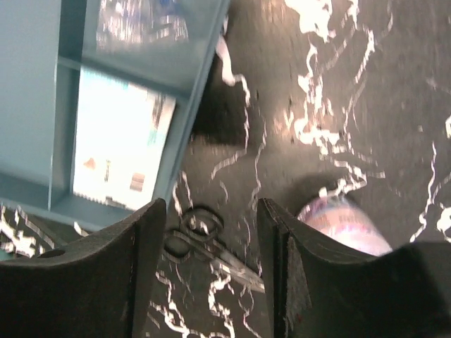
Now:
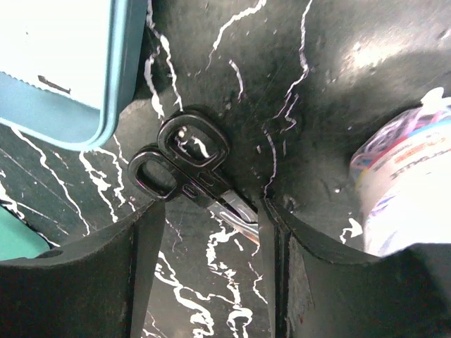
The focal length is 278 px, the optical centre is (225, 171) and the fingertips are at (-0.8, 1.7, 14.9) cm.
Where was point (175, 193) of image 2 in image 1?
[187, 258]
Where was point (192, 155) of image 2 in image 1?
[198, 234]
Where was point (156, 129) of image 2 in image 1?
[177, 220]
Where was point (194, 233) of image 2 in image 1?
[199, 285]
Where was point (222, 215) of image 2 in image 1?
[219, 268]
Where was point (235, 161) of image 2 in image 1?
[225, 234]
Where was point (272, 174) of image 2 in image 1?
[248, 240]
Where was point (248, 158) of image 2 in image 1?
[233, 232]
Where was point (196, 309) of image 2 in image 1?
out of view
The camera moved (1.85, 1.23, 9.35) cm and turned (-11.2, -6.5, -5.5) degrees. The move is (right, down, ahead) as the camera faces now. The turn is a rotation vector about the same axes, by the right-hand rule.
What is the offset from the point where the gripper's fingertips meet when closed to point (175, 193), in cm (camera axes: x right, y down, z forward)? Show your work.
Same point in image 1: (187, 258)
Lens distortion: small
Without the rotation = (187, 258) rotated by (11.2, 6.5, 5.5) degrees = (214, 198)
Shift in x = 214 - 175 = 39 px
Pixels from centre = 214 - 225 = -11 px
Depth = (focal length * move right - pixels from centre * move ahead) / shift = (278 * 1.85 - (-11) * 9.35) / 39 = (514.3 - (-102.85)) / 39 = 617.15 / 39 = 15.8 cm
Right of the camera = (x - centre x) * depth / focal length = (175 - 225) * 15.8 / 278 = -2.8 cm
Down from the camera = (y - centre y) * depth / focal length = (193 - 171) * 15.8 / 278 = 1.3 cm
Offset = (right, down, depth) - fingertips = (-2.8, 1.3, 15.8) - (-0.8, 1.7, 14.9) = (-2.0, -0.4, 0.9) cm
If I closed now, would that point be between the fingertips? maybe
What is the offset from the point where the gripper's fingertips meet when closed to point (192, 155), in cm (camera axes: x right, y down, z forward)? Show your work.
Same point in image 1: (198, 234)
Lens distortion: small
Without the rotation = (198, 234) rotated by (11.2, 6.5, 5.5) degrees = (227, 177)
Shift in x = 227 - 192 = 35 px
Pixels from centre = 227 - 225 = 2 px
Depth = (focal length * move right - pixels from centre * move ahead) / shift = (278 * 1.85 - 2 * 9.35) / 35 = (514.3 - 18.7) / 35 = 495.6 / 35 = 14.2 cm
Right of the camera = (x - centre x) * depth / focal length = (192 - 225) * 14.2 / 278 = -1.7 cm
Down from the camera = (y - centre y) * depth / focal length = (155 - 171) * 14.2 / 278 = -0.8 cm
Offset = (right, down, depth) - fingertips = (-1.7, -0.8, 14.2) - (-0.8, 1.7, 14.9) = (-0.9, -2.5, -0.7) cm
If I closed now, would that point be between the fingertips? no
